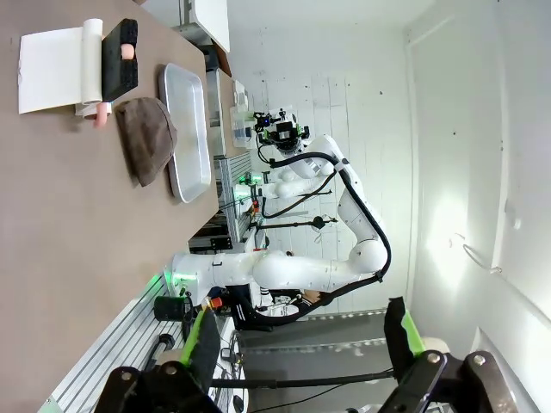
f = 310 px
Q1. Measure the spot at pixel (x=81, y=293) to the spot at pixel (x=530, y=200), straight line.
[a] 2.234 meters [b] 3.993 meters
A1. [a]

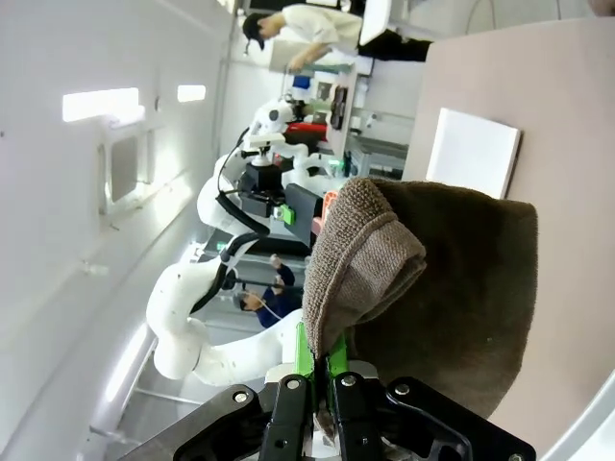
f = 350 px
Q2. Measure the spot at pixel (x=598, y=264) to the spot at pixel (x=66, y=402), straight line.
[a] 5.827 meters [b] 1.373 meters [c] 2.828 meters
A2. [c]

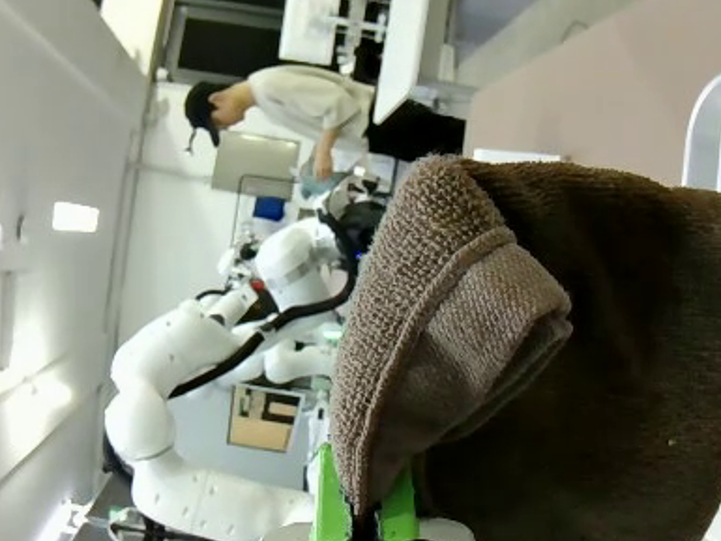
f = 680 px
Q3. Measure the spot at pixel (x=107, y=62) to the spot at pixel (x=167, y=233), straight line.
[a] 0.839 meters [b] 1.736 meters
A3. [b]

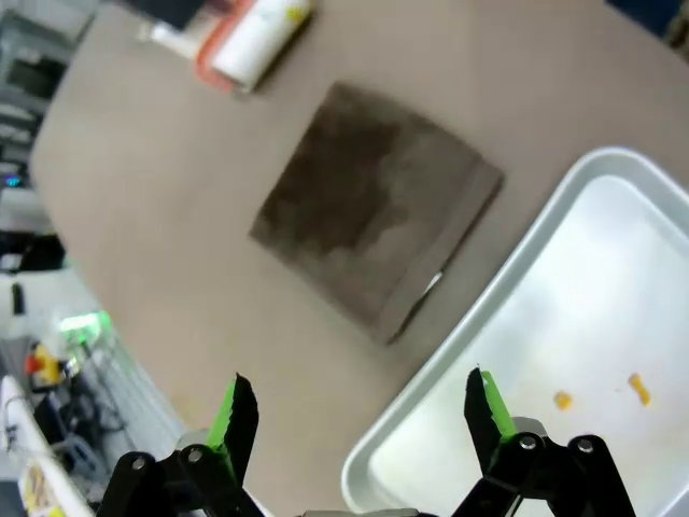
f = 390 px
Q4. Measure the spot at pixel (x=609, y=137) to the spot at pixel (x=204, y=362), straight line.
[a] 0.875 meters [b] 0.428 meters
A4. [b]

